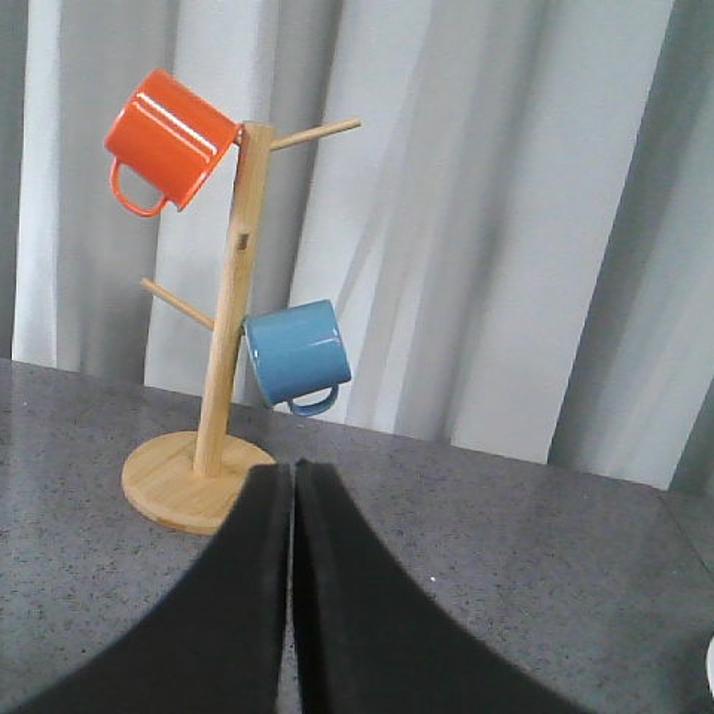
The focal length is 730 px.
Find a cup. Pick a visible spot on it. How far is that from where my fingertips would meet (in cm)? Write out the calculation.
Where the fingertips would meet: at (308, 540), depth ≈ 11.7 cm
Cup: at (296, 345), depth ≈ 53.4 cm
Ahead = object depth - fingertip depth = 53.4 - 11.7 = 41.7 cm
Right of the fingertips ≈ 0.2 cm
Down from the fingertips ≈ -2.7 cm
Total distance = √(ahead² + right² + down²) = √(41.7² + 0.2² + (-2.7)²) = 41.8 cm
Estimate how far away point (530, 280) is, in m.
0.66
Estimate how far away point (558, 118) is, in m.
0.61
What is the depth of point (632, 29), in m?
0.57
